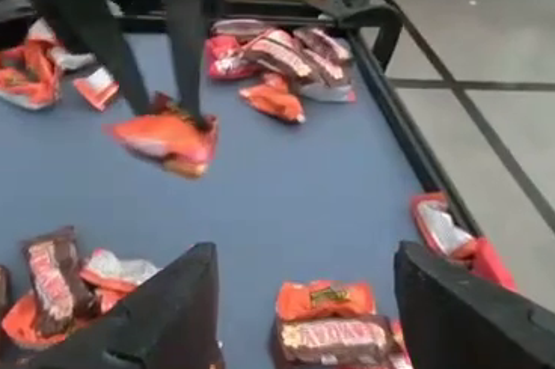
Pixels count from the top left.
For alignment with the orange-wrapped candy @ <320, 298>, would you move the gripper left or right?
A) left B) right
B

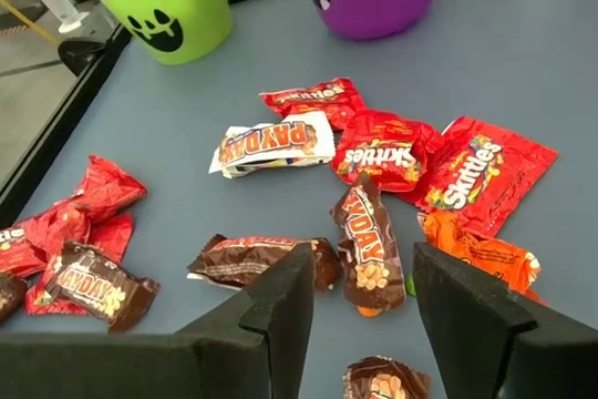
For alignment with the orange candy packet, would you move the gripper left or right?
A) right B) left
A

